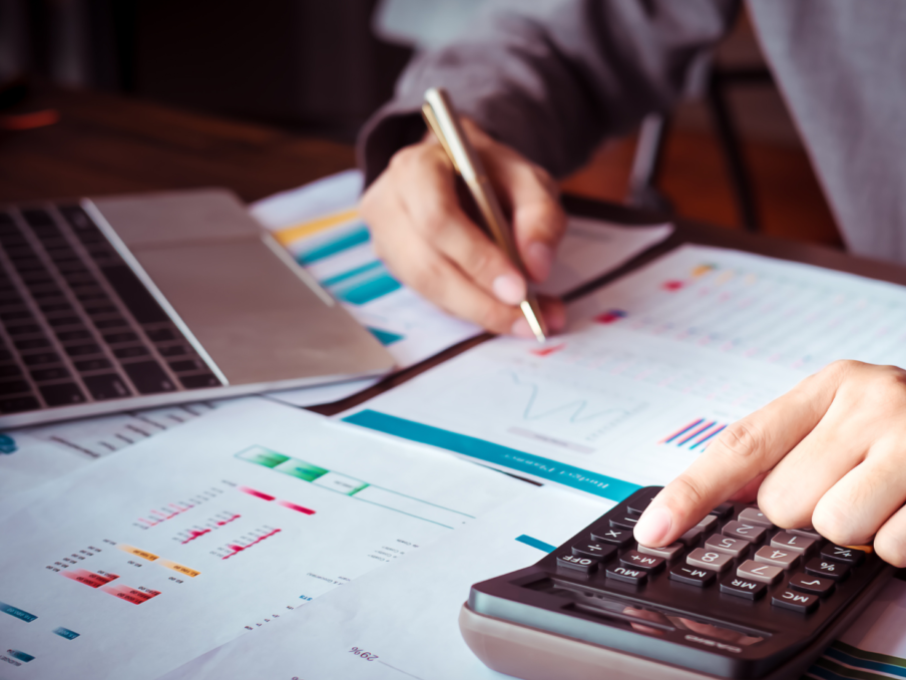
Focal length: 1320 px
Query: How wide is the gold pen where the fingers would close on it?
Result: 0.9 cm
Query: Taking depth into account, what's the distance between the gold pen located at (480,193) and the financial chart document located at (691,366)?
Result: 12.8 cm
